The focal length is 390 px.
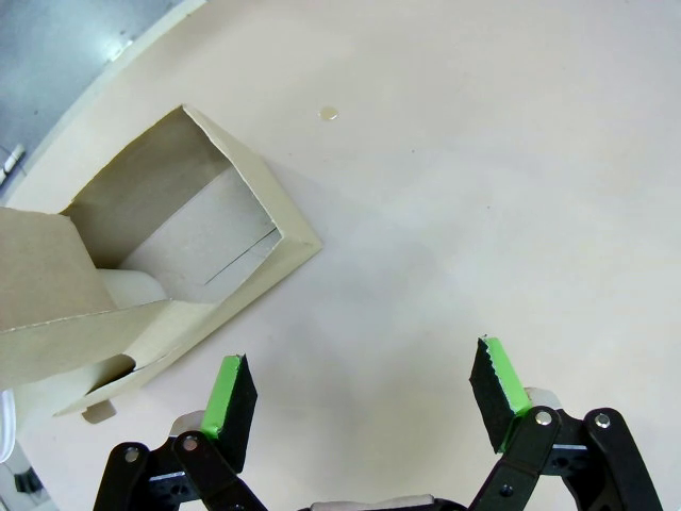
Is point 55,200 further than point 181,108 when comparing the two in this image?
Yes

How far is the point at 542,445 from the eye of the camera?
7.4 cm

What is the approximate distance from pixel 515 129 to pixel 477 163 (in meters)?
0.039

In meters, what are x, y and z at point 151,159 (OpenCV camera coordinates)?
(-0.102, -0.055, 0.188)

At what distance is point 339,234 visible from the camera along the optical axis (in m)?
0.246

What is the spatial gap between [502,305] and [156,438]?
27.3 centimetres

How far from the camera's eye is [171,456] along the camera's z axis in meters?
0.091

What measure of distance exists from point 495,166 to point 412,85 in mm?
79

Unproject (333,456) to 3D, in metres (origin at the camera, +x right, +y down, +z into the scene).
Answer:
(-0.005, 0.132, 0.239)

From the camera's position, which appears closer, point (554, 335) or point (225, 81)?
point (554, 335)

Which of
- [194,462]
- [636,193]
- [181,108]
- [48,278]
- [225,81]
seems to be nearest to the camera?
[194,462]

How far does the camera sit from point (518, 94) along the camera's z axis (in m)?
0.232

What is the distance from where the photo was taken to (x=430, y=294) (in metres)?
0.236

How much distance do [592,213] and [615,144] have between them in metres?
0.059

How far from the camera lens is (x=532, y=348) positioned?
0.735 ft

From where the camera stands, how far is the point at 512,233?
0.753ft

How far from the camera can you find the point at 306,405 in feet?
0.799

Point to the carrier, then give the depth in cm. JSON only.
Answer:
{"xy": [181, 245], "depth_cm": 26.1}
